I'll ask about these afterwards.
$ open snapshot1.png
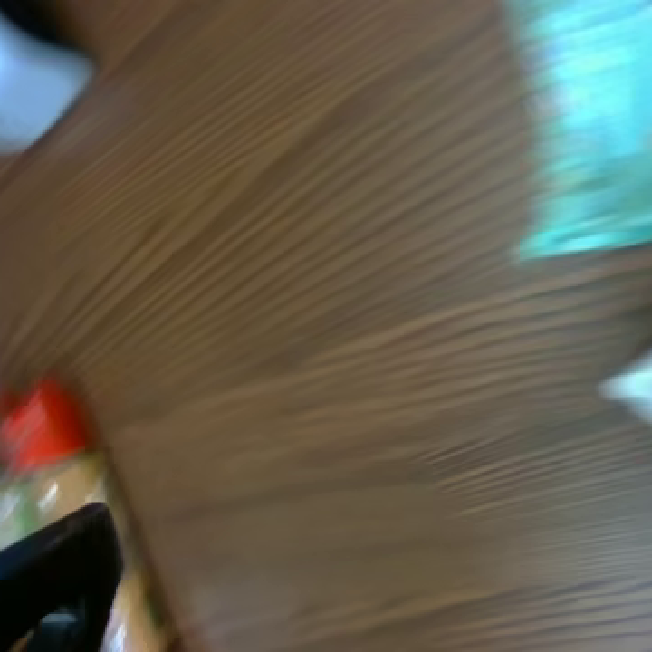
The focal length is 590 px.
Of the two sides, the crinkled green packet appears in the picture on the right.
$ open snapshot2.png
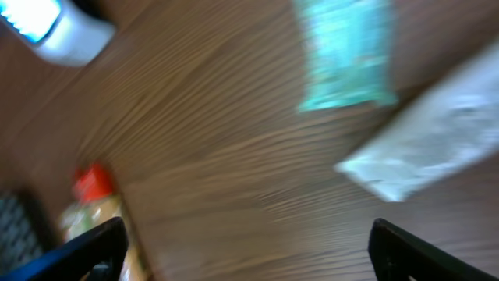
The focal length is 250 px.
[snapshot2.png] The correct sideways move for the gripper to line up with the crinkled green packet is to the right.
